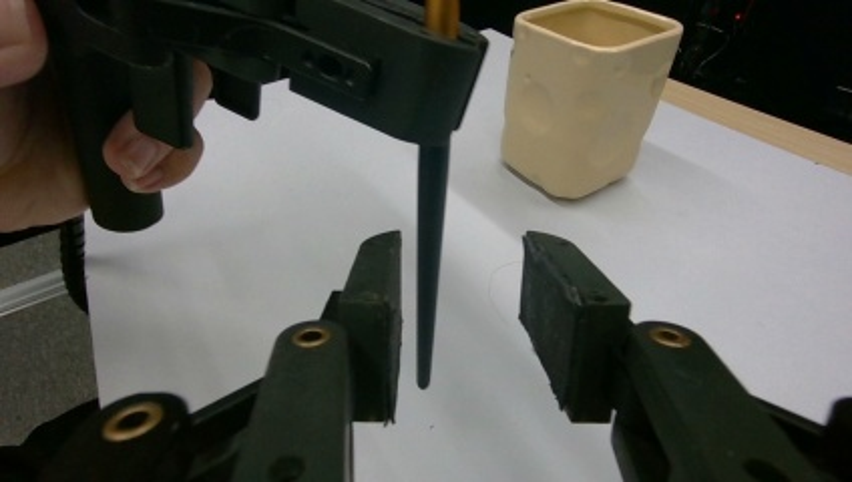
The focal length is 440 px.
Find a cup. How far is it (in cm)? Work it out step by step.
Location: (557, 155)
Opposite edges: (508, 76), (649, 118)
Span in the image = √((649 - 508)² + (118 - 76)²) = 147 px
Actual span ≈ 9.5 cm
Depth = focal length · actual span / span in the image = 440 · 9.5 / 147 = 28.4 cm
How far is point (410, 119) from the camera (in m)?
0.094
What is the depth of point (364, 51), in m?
0.090
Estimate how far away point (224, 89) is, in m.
0.144
